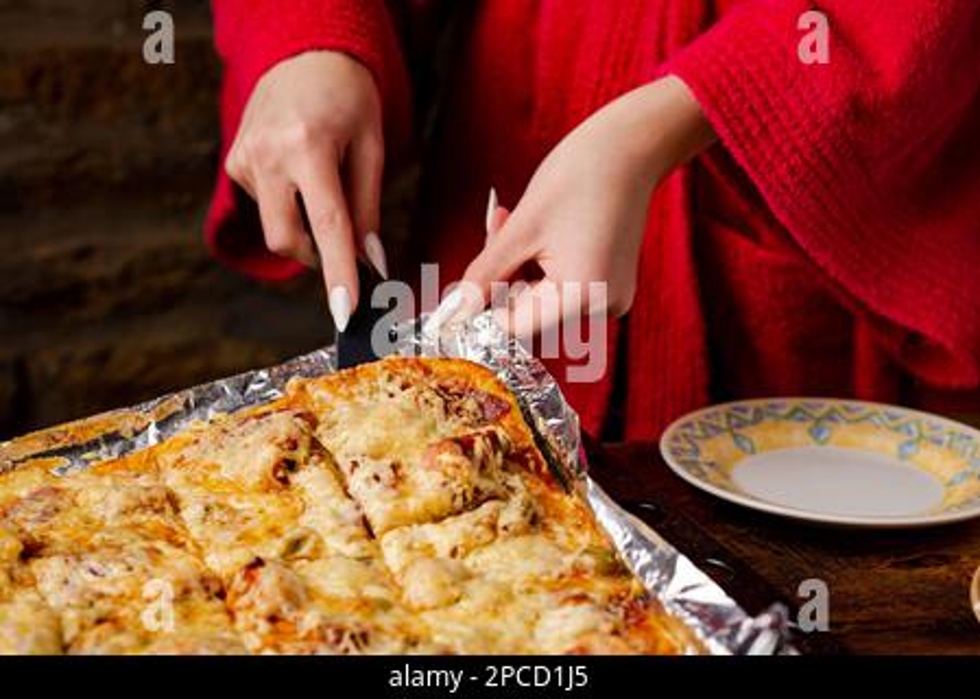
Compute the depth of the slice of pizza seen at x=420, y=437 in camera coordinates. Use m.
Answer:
around 0.859 m
